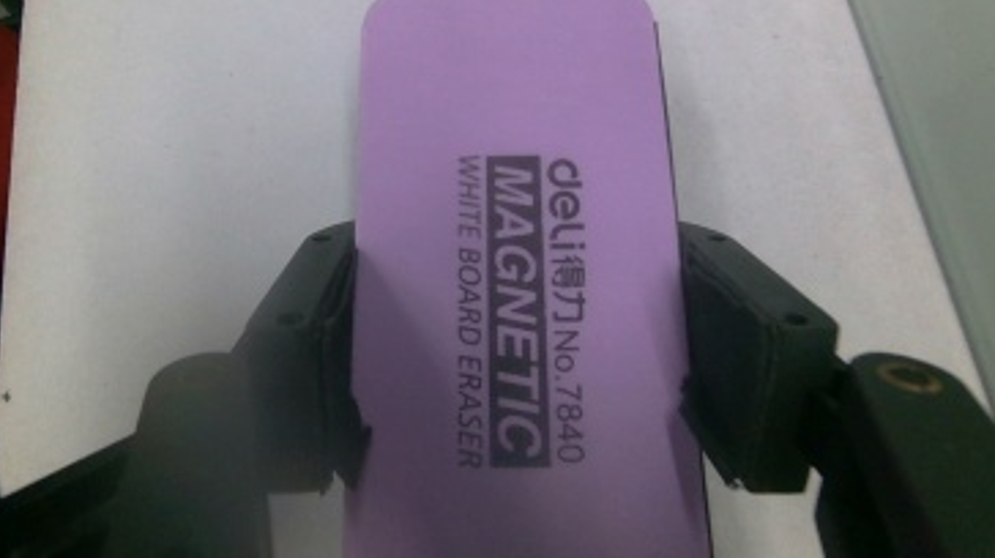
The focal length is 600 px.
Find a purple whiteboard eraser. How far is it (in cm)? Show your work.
Pixel: (534, 458)
Endpoints: (359, 269), (676, 269)
Size in pixels = 676 − 359 = 317 px
Real size ≈ 4.2 cm
Depth = focal length × real size / size in pixels = 600 × 4.2 / 317 = 7.9 cm
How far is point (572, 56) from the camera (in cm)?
8.7
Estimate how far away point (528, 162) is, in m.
0.08
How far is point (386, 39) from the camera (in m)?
0.09
